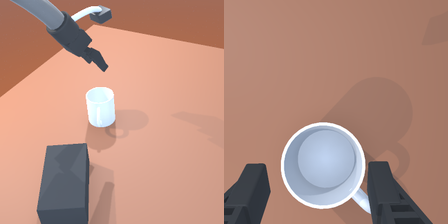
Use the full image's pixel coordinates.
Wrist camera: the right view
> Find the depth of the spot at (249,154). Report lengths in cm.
31.5 cm.
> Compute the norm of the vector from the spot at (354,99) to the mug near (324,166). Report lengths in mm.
101 mm.
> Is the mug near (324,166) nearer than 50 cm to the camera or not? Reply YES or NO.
YES.
